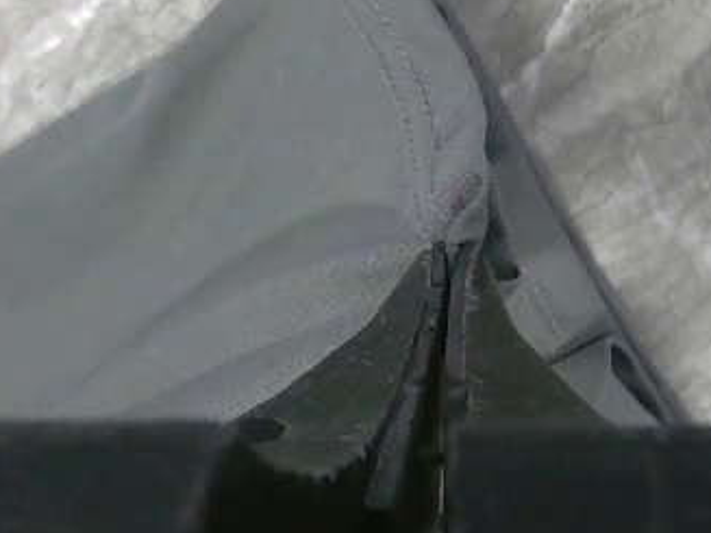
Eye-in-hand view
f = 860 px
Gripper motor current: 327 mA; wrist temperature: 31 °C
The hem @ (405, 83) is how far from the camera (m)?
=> 0.216
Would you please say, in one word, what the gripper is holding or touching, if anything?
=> Fabric
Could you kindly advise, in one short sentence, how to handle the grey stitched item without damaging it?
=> Pinch it gently near the stitched edge and lift it slowly so it doesn't snag or stretch.
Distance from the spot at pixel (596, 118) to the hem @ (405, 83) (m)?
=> 0.050
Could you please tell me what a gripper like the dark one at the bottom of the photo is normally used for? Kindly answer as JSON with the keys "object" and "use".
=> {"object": "gripper", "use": "grasping and moving things"}
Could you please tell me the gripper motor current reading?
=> 327 mA
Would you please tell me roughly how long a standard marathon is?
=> About 42.2 kilometres
